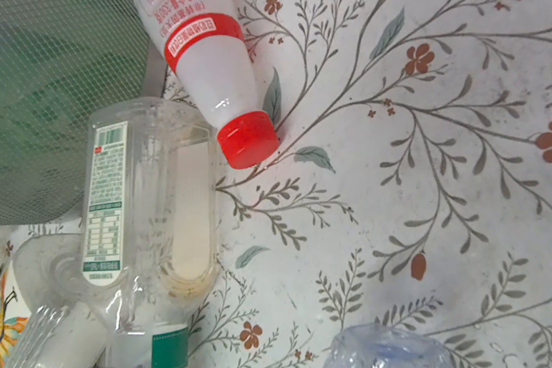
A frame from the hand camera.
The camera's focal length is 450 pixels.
Q1. Could you tell me the width of the cap at column 248, row 139? Tell me briefly.
A1. Around 29 millimeters across.

Q2. From where this photo was taken, how far away is the cap at column 248, row 139? Tell me briefly.
A2. Depth: 234 millimeters.

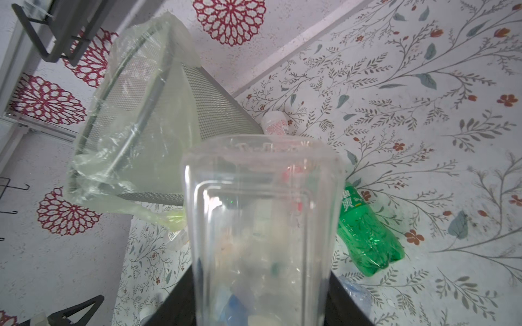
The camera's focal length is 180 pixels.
Q3. Could you tell me the width of the green bottle? Tell me briefly.
A3. Around 52 millimeters across.

Q4. From where this photo was taken, how far away is the green bottle? Tell me briefly.
A4. Depth: 224 millimeters.

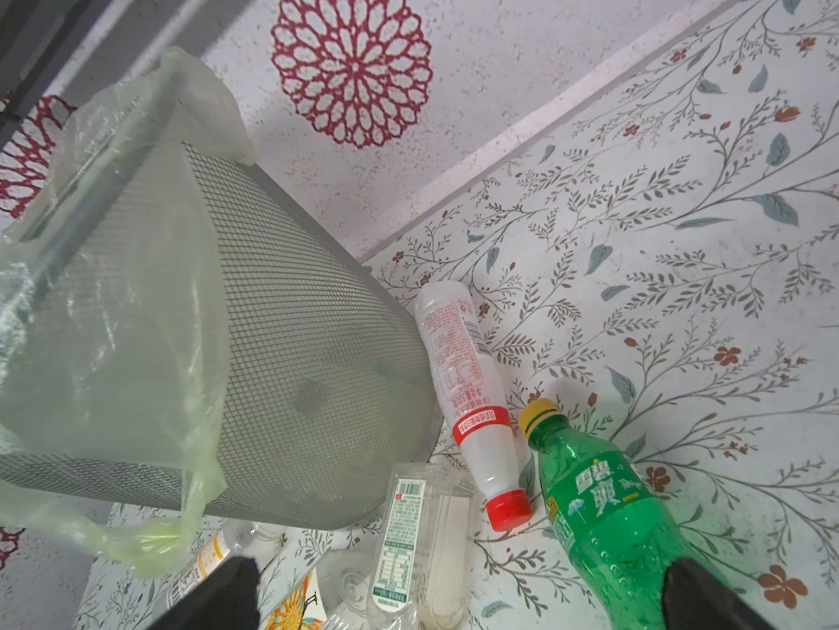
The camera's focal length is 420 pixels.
Q5. Could you tell me the width of the white bottle at column 469, row 387? Tell me briefly.
A5. Around 49 millimeters across.

Q6. From where this photo was taken, how far away is the cap at column 511, row 513? Tell me briefly.
A6. Depth: 286 millimeters.

